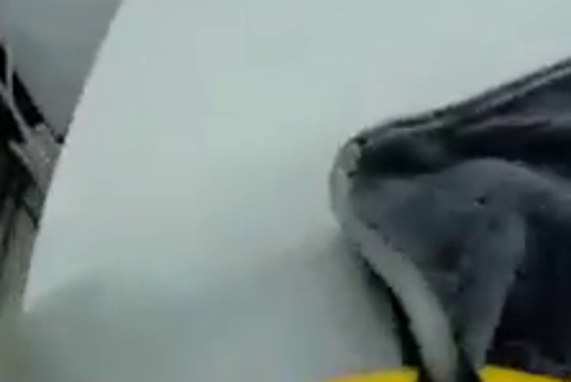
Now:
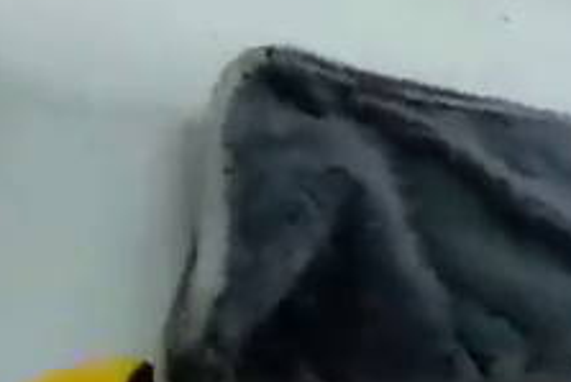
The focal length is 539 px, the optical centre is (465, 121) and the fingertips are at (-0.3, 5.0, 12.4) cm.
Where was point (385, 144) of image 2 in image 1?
[511, 156]
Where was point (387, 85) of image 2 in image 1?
[477, 106]
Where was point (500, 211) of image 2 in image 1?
out of view
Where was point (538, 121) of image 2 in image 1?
out of view
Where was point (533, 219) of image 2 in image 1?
out of view
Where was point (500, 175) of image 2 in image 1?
out of view
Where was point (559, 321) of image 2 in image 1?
out of view
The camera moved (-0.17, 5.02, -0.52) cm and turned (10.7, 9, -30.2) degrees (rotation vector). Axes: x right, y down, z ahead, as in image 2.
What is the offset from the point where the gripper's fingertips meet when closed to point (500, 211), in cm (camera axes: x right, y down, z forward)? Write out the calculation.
In image 1: out of view, so can't triangulate
Depth by eye: about 19.2 cm
Right of the camera = (x - centre x) * depth / focal length = (500 - 465) * 19.2 / 539 = 1.2 cm
Down from the camera = (y - centre y) * depth / focal length = (211 - 121) * 19.2 / 539 = 3.2 cm
From the fingertips = (right, down, depth) - fingertips = (1.2, 3.2, 19.2) - (-0.3, 5.0, 12.4) = (1.5, -1.8, 6.8) cm
Between the fingers? no
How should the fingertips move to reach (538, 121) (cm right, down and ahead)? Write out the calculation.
In image 1: out of view, so can't triangulate
Depth by eye: about 27.8 cm
Right of the camera = (x - centre x) * depth / focal length = (538 - 465) * 27.8 / 539 = 3.8 cm
Down from the camera = (y - centre y) * depth / focal length = (121 - 121) * 27.8 / 539 = 0.0 cm
From the fingertips = (right, down, depth) - fingertips = (3.8, 0.0, 27.8) - (-0.3, 5.0, 12.4) = (4.1, -5.0, 15.4) cm
Between the fingers? no
